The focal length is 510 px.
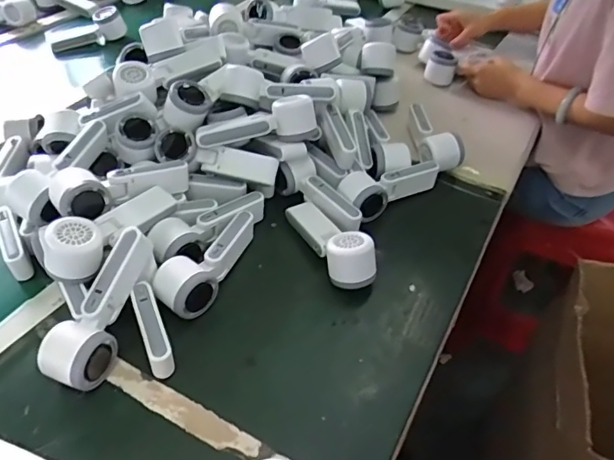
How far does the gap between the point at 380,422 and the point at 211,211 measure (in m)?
0.332

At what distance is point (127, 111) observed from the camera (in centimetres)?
69.9

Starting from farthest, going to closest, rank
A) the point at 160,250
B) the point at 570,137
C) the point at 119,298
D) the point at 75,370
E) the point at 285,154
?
the point at 570,137 > the point at 285,154 > the point at 160,250 > the point at 119,298 > the point at 75,370

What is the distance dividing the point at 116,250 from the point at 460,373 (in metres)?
1.130

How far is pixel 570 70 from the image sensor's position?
0.862 m

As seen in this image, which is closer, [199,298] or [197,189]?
[199,298]

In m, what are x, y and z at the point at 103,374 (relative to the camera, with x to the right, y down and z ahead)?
(-0.210, 0.148, 0.520)

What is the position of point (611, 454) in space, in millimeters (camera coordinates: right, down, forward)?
(709, 524, 1180)

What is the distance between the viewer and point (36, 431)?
483mm

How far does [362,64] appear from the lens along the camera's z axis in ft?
2.920

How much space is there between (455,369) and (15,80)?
5.266 ft

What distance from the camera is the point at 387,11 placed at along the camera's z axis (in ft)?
4.168

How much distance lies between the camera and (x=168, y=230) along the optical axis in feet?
2.034

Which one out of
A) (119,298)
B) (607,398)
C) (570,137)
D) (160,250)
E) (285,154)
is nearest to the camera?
(119,298)

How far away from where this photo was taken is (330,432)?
1.655 ft

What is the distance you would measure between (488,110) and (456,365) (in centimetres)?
77.3

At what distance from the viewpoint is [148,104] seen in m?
0.711

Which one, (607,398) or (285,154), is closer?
(285,154)

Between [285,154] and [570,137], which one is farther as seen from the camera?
[570,137]

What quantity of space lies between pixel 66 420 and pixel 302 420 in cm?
23.2

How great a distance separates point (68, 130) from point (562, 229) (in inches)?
38.32

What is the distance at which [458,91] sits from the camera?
3.357ft

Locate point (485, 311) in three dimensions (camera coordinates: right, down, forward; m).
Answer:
(0.456, 0.209, 1.297)
